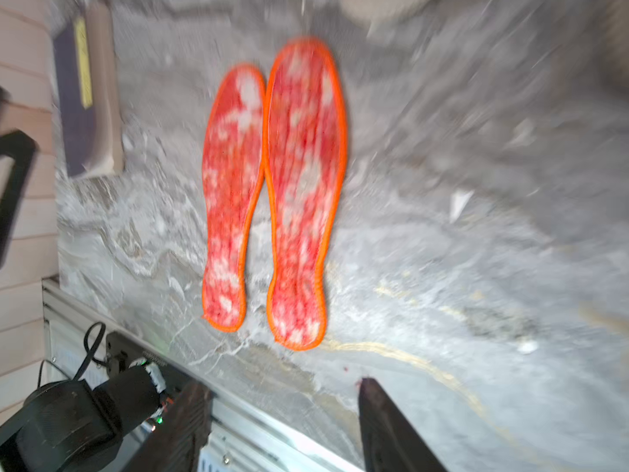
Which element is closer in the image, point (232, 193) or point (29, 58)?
point (232, 193)

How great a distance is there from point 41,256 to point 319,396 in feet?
1.736

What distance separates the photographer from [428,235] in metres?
0.224

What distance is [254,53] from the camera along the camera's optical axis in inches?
10.48

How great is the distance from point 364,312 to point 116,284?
348 millimetres

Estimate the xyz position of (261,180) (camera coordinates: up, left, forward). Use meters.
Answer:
(0.049, 0.052, 0.272)

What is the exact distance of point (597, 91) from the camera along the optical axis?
18.2 centimetres

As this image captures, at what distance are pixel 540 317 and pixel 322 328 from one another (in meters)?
0.151

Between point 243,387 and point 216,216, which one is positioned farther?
point 243,387

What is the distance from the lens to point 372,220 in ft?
0.789

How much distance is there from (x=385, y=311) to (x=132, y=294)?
0.330 metres

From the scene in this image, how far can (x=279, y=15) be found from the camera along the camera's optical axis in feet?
0.830

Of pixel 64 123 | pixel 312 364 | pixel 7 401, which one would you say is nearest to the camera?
pixel 312 364

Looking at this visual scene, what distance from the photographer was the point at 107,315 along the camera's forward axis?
1.318ft

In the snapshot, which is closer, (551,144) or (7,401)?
(551,144)

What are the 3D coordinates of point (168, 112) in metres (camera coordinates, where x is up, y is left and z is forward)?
(0.131, 0.167, 0.314)

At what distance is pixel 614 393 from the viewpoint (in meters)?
0.194

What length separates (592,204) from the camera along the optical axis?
0.616 ft

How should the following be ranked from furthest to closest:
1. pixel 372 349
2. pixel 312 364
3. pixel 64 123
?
pixel 64 123, pixel 312 364, pixel 372 349

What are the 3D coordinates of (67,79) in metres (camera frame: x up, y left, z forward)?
(0.206, 0.349, 0.372)

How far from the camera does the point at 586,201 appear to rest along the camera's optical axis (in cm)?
18.9

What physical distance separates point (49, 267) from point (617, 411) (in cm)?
71.7

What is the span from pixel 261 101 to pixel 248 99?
14 millimetres
